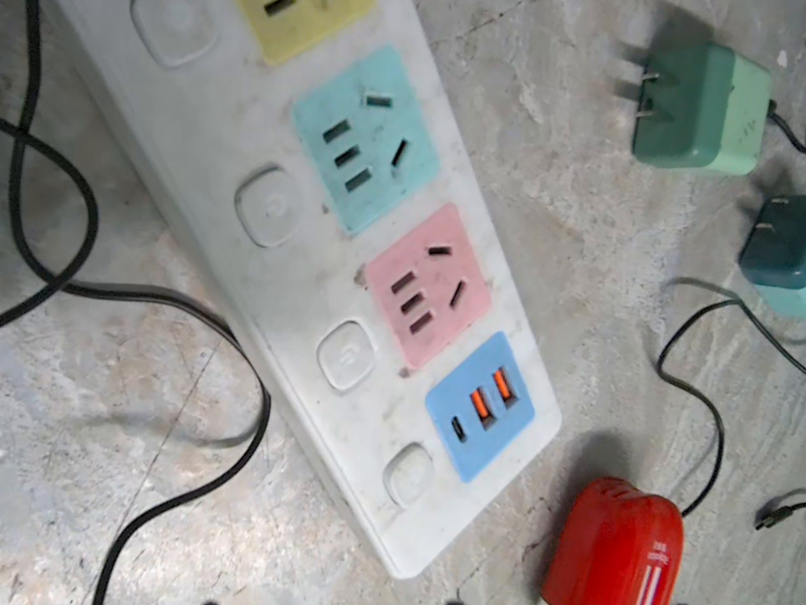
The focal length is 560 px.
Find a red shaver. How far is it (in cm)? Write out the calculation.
Position in the image: (612, 574)
Edge pixels: (554, 555), (670, 597)
Span in pixels = √((670 − 554)² + (597 − 555)²) = 123 px
Actual span ≈ 4.8 cm
Distance = focal length × actual span ÷ span in pixels = 560 × 4.8 ÷ 123 = 21.9 cm
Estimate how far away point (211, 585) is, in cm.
17.6
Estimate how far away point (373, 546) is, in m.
0.167
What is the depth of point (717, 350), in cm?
27.9
